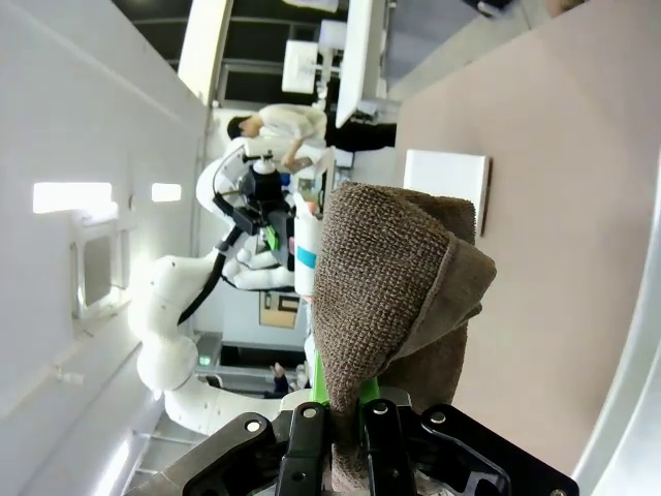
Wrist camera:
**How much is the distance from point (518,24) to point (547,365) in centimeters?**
178.9 cm.

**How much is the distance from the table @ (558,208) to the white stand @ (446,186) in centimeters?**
16.5 cm.

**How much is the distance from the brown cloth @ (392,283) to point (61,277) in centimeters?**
273.2 cm.

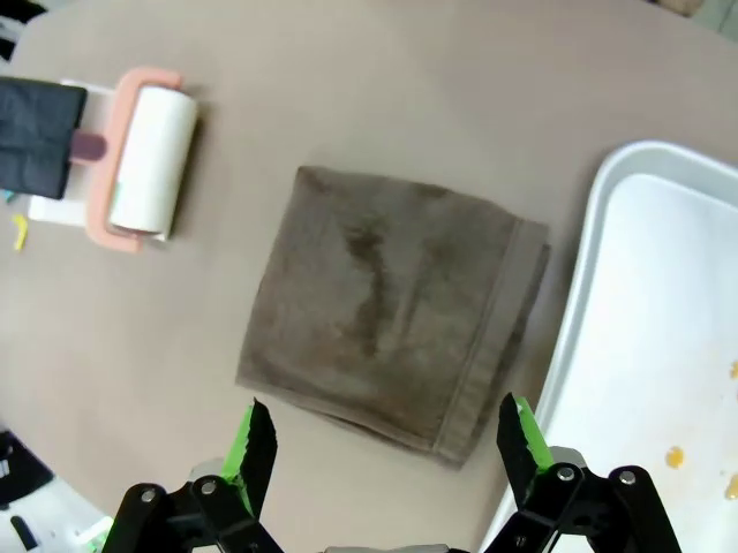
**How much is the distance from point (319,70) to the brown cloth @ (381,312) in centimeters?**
17.9 cm.

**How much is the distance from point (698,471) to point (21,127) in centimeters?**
53.7 cm.

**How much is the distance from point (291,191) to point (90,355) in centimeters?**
27.2 cm.

